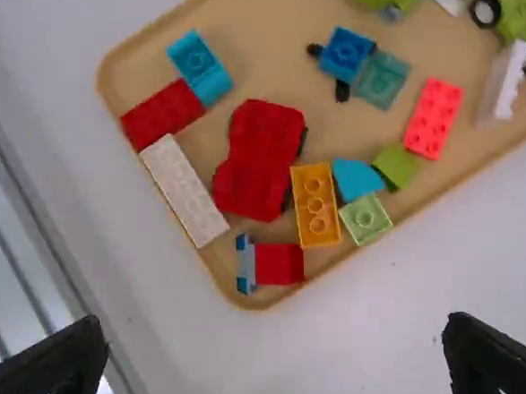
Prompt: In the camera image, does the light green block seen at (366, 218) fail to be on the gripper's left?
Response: yes

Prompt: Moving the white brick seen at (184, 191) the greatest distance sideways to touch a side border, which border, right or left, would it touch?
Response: right

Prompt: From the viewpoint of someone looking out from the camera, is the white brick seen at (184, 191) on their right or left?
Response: left

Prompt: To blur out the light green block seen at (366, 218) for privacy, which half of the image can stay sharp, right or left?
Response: left

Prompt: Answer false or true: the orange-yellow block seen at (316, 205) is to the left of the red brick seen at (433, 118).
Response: true

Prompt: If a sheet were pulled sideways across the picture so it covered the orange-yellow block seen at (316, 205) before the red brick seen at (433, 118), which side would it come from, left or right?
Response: left

